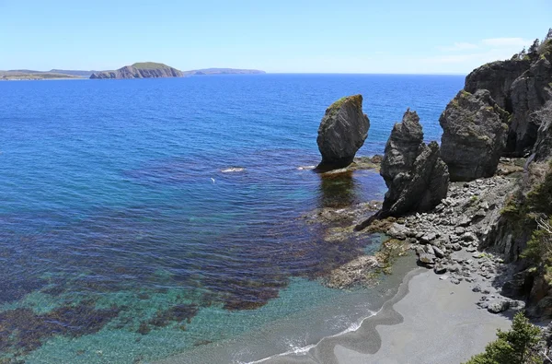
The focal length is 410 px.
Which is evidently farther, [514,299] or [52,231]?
[52,231]

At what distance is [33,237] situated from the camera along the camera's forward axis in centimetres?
3919

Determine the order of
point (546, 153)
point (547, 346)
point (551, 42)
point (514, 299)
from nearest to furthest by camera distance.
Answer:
1. point (547, 346)
2. point (514, 299)
3. point (546, 153)
4. point (551, 42)

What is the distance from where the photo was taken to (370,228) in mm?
40062

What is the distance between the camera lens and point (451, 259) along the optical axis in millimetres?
32875

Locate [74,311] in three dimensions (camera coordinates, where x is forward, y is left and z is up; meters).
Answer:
(28.06, 13.96, -8.96)

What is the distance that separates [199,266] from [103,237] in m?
11.6

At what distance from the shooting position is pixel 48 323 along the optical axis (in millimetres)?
26812

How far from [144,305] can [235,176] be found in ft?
107

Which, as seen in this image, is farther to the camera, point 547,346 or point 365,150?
point 365,150

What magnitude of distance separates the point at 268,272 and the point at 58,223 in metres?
24.2

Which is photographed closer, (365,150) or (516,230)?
(516,230)

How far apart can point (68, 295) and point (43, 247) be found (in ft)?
31.8

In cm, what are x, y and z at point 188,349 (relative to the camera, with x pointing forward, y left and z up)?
(2439, 528, -1006)

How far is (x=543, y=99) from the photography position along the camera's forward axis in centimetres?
5625

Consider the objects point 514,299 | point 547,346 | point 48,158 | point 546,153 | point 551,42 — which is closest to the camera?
point 547,346

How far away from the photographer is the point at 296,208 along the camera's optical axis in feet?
155

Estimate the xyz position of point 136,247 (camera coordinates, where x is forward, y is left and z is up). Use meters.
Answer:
(37.31, 12.81, -6.00)

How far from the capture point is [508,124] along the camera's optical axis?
60938 millimetres

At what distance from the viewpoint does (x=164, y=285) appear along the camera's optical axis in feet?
103

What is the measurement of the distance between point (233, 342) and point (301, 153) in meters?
52.4

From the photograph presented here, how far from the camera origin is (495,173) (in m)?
50.1

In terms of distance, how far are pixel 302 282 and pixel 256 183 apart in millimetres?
26300
